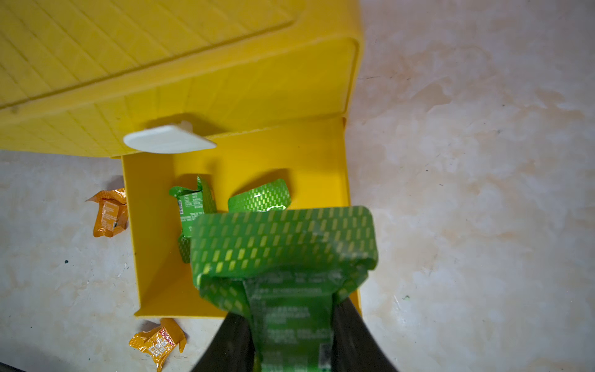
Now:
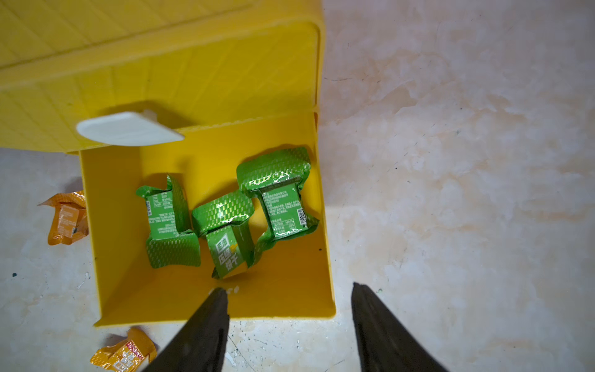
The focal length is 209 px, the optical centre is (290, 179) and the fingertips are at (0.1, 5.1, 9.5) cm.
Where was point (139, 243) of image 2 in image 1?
[172, 239]
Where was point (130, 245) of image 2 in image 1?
[164, 241]
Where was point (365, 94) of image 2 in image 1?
[394, 92]
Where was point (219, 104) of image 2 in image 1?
[252, 113]
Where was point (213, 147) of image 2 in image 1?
[241, 150]
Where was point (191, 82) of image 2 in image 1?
[228, 95]
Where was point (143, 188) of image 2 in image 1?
[175, 188]
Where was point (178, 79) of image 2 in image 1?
[217, 93]
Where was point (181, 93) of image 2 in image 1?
[216, 106]
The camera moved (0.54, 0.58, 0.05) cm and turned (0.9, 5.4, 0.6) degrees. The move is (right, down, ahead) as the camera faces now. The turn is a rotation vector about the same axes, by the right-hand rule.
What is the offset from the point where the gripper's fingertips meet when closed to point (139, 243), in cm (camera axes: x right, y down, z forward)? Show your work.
In image 1: (172, 239)
Lens distortion: small
With the camera's turn undone = (172, 239) rotated by (-0.9, -5.4, -0.6) degrees = (145, 248)
Parallax in x = 145 - 139 = 6 px, too small to triangulate
Estimated depth ≈ 20.4 cm
Right of the camera ≈ -14.8 cm
Down from the camera ≈ 5.9 cm
From the fingertips = (right, down, depth) - fingertips = (-14.8, 5.9, 20.4) - (0.1, 5.1, 9.5) = (-14.9, 0.8, 10.9) cm
Would closing now pinch that exact spot? no
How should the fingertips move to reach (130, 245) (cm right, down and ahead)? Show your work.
In image 1: (164, 241)
Lens distortion: small
With the camera's turn undone = (164, 241) rotated by (-0.9, -5.4, -0.6) degrees = (135, 250)
Parallax in x = 135 - 130 = 5 px, too small to triangulate
Estimated depth ≈ 19.5 cm
Right of the camera ≈ -14.9 cm
Down from the camera ≈ 5.8 cm
From the fingertips = (right, down, depth) - fingertips = (-14.9, 5.8, 19.5) - (0.1, 5.1, 9.5) = (-15.0, 0.7, 10.0) cm
Would closing now pinch that exact spot? no
